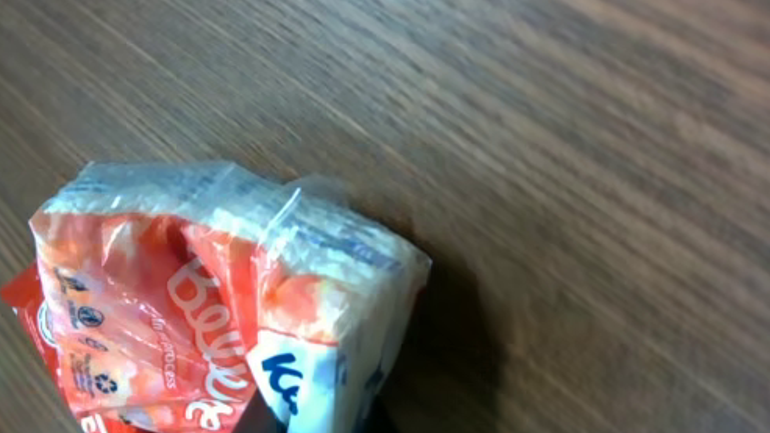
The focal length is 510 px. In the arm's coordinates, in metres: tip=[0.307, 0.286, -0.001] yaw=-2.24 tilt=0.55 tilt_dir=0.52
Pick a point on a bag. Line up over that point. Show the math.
Bag: at (230, 288)
Going straight down, the gripper lands at: (354, 375)
Gap right in the picture ≈ -0.010 m
Gap up in the picture ≈ 0.027 m
Picture right, in the arm's axes = (cos(yaw), sin(yaw)) = (cos(-2.24), sin(-2.24)) = (-0.620, -0.784)
Picture up, in the arm's axes = (-sin(yaw), cos(yaw)) = (0.784, -0.620)
Move = gap right × picture right + gap up × picture up = -0.010 × (-0.620, -0.784) + 0.027 × (0.784, -0.620) = (0.027, -0.009) m
Goal = tip + move = (0.307, 0.286) + (0.027, -0.009) = (0.334, 0.277) m
Distance to move = √(0.027² + (-0.009)²) = 0.028 m
Lined up before moving (within 0.02 m)? 0.028 ≥ 0.02, so no
